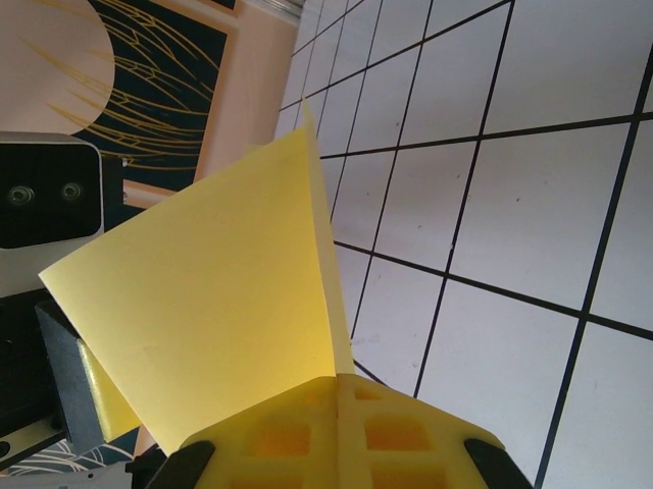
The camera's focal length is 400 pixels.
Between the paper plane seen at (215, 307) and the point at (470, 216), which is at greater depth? point at (470, 216)
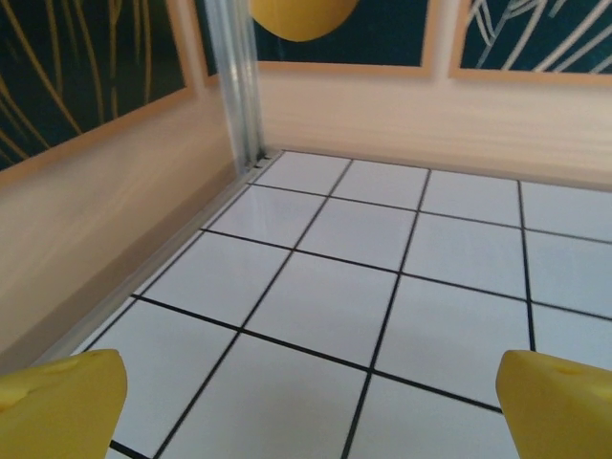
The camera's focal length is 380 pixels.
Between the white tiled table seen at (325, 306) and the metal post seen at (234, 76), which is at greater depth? metal post
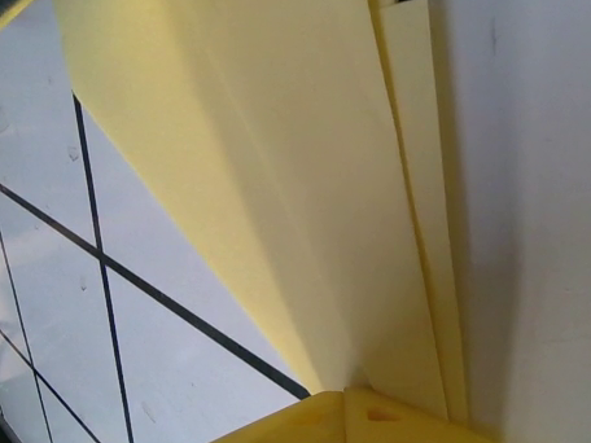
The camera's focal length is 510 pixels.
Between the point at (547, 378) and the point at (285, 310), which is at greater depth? point at (285, 310)
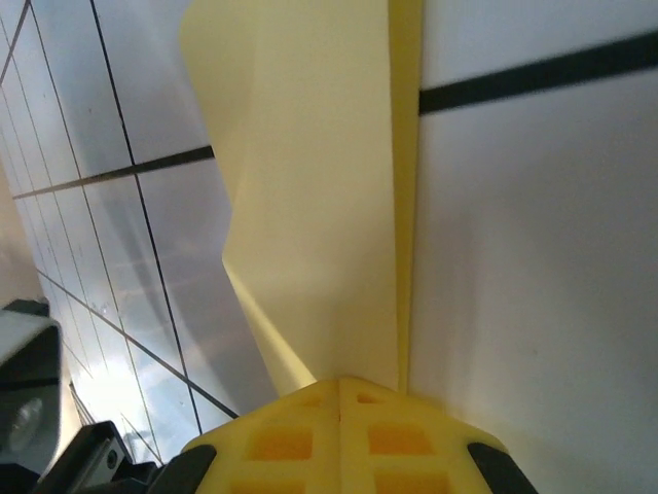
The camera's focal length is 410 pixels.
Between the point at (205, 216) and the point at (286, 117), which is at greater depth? point at (205, 216)
